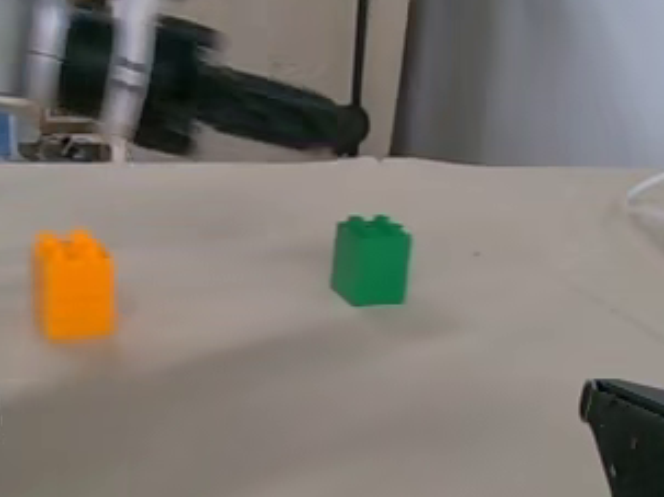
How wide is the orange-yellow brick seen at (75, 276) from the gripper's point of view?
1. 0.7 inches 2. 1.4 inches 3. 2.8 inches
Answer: 2.
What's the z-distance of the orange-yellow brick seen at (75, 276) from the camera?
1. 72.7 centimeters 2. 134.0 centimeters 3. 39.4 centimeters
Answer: 3.
